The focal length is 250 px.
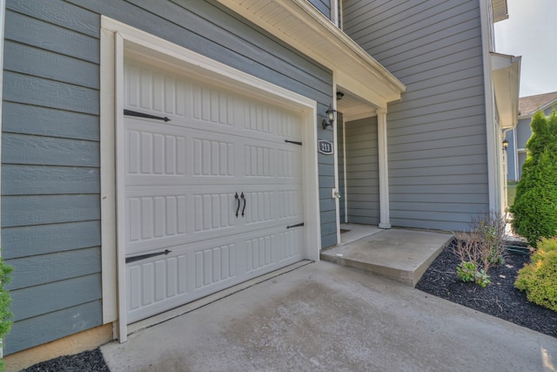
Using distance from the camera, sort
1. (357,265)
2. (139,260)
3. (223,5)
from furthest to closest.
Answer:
(357,265), (223,5), (139,260)

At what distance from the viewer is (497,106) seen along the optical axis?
19.5 ft

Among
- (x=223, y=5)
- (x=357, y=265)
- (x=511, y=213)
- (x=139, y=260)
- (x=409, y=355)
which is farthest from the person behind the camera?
(x=511, y=213)

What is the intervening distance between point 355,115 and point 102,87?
4991 mm

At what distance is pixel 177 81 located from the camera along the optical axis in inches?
88.4

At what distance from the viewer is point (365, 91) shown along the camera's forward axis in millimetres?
4668

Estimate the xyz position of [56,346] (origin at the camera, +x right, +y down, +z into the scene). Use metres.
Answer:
(-1.36, 0.98, 1.52)

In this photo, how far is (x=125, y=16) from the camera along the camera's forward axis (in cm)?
177

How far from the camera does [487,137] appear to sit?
4137mm

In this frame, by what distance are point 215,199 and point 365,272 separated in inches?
77.1

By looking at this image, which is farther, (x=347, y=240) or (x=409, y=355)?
(x=347, y=240)

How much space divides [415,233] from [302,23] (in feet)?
13.1

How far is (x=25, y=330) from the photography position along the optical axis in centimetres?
140

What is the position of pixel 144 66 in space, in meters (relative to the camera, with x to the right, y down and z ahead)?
(-1.10, -0.97, 2.03)

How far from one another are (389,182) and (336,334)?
157 inches

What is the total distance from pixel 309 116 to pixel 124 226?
2607mm

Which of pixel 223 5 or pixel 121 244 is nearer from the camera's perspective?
pixel 121 244

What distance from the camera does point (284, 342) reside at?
1751 millimetres

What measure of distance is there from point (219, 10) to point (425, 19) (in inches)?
170

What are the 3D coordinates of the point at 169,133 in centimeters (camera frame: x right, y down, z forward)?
(-96, -46, 218)

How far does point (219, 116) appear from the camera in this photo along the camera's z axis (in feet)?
8.43

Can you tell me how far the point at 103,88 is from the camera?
1.66 meters
